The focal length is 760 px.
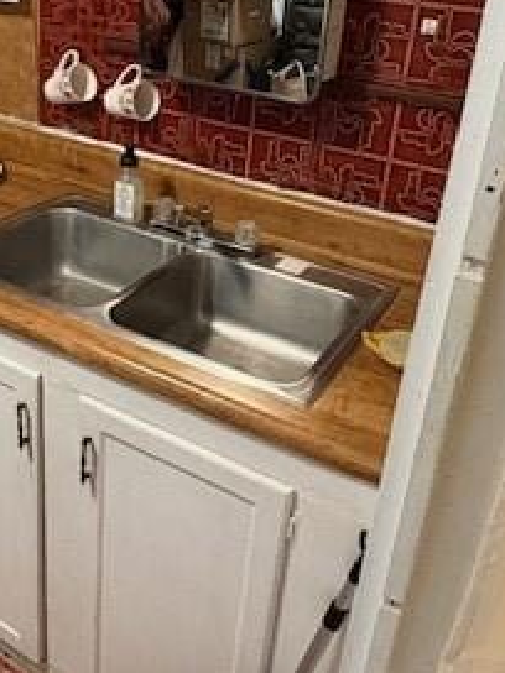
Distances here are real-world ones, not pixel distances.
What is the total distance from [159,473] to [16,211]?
0.67m

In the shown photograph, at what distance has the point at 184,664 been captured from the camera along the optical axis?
4.34 ft

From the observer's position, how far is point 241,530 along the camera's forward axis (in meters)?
1.15

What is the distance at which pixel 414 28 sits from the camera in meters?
1.30

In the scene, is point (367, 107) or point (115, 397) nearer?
point (115, 397)

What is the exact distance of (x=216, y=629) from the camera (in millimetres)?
1250

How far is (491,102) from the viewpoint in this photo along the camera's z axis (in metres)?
0.45

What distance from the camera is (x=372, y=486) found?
1.00 meters

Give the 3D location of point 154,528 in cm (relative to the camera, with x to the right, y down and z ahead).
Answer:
(-16, 29, 123)

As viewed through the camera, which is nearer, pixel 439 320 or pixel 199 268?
pixel 439 320

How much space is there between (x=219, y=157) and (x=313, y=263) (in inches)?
12.1

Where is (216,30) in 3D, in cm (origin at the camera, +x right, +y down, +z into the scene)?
(-7, -58, 138)

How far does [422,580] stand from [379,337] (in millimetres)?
608

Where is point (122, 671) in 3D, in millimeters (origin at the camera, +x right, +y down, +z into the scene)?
(-235, 574, 1421)

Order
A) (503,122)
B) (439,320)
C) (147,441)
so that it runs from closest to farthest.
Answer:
(503,122)
(439,320)
(147,441)

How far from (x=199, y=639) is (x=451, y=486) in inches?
32.2

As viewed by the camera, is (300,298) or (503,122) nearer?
(503,122)

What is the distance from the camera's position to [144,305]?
138cm

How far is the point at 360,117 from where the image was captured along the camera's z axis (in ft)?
4.62

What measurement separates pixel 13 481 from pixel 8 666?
1.60 ft

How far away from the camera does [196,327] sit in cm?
152

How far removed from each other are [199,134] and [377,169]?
1.25 ft

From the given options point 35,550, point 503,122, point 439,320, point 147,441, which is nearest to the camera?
point 503,122
